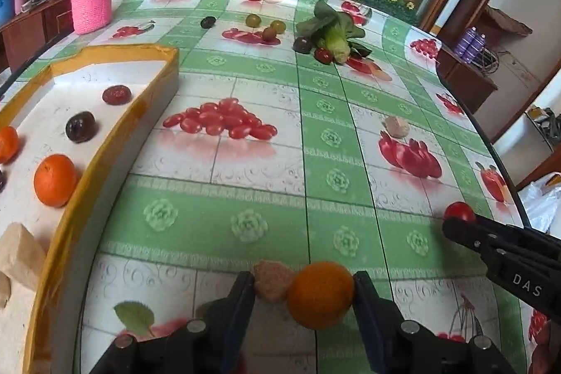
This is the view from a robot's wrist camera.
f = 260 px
> What's the depth of the yellow-rimmed tray in this frame? Reply in plain English.
The range from the camera to the yellow-rimmed tray is 3.9 in.
> What's the actual width across the orange at column 320, row 293? Reply in plain English.
The width across the orange at column 320, row 293 works out to 1.1 in.
> So how far away from us is the orange at column 320, row 293 in this picture? Reply in plain English.
From the lens, the orange at column 320, row 293 is about 4.0 in away.
